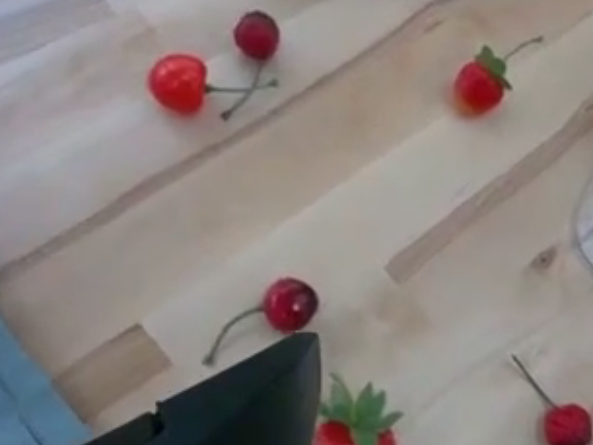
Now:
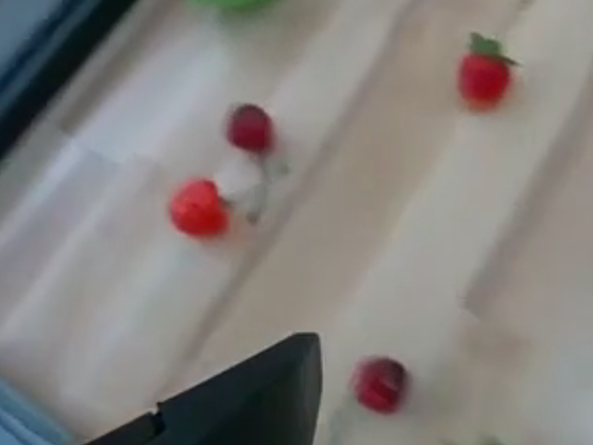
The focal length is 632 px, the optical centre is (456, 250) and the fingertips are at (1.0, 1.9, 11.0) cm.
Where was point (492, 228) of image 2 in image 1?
[436, 215]
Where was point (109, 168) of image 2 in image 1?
[104, 9]
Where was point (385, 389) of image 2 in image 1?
[295, 312]
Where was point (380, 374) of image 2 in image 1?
[295, 297]
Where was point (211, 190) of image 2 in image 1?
[200, 73]
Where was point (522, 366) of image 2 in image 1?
[417, 339]
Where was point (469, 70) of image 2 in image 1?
[470, 76]
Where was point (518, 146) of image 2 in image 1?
[482, 158]
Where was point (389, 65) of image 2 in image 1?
[400, 41]
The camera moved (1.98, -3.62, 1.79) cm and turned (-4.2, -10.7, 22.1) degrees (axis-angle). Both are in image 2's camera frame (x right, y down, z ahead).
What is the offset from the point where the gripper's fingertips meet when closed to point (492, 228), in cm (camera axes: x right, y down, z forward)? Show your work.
Same point in image 1: (436, 215)
Lens distortion: small
Corrected for the turn = (436, 215) rotated by (4.2, 10.7, -22.1) degrees = (531, 156)
Parallax in y = 156 - 228 = -72 px
Pixels from centre = 156 - 250 = -94 px
Depth = (focal length * move down - pixels from centre * move ahead) / parallax = (632 * (-3.62) - (-94) * 1.79) / (-72) = (-2287.84 - (-168.26)) / (-72) = -2119.58 / (-72) = 29.4 cm
Right of the camera = (x - centre x) * depth / focal length = (492 - 456) * 29.4 / 632 = 1.7 cm
Down from the camera = (y - centre y) * depth / focal length = (228 - 250) * 29.4 / 632 = -1.0 cm
From the fingertips = (right, down, depth) - fingertips = (1.7, -1.0, 29.4) - (1.0, 1.9, 11.0) = (0.7, -2.9, 18.4) cm
Would closing now pinch that exact spot? no
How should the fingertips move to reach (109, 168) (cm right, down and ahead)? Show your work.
Same point in image 1: (104, 9)
Lens distortion: small
Corrected for the turn = (104, 9) rotated by (4.2, 10.7, -22.1) degrees = (171, 100)
Parallax in y = 100 - 168 = -68 px
Pixels from centre = 100 - 250 = -150 px
Depth = (focal length * move down - pixels from centre * move ahead) / parallax = (632 * (-3.62) - (-150) * 1.79) / (-68) = (-2287.84 - (-268.5)) / (-68) = -2019.34 / (-68) = 29.7 cm
Right of the camera = (x - centre x) * depth / focal length = (109 - 456) * 29.7 / 632 = -16.3 cm
Down from the camera = (y - centre y) * depth / focal length = (168 - 250) * 29.7 / 632 = -3.9 cm
From the fingertips = (right, down, depth) - fingertips = (-16.3, -3.9, 29.7) - (1.0, 1.9, 11.0) = (-17.3, -5.8, 18.7) cm
Would closing now pinch that exact spot? no
